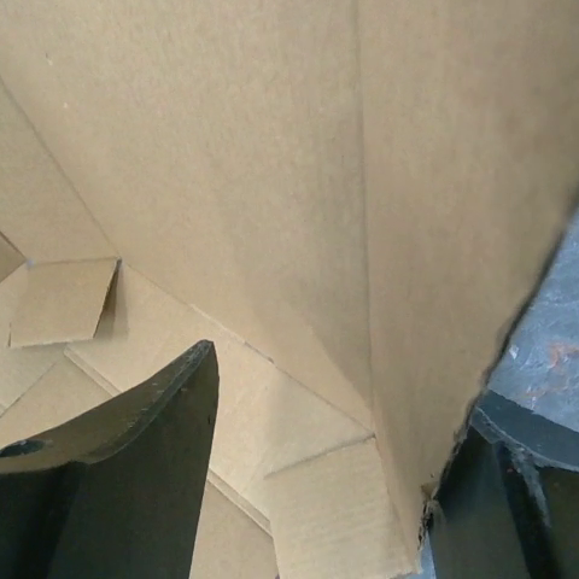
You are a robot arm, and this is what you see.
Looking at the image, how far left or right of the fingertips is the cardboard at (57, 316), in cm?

Roughly 14.5 centimetres to the left for the cardboard at (57, 316).

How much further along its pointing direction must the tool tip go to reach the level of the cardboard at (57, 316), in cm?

About 9.3 centimetres along the axis.

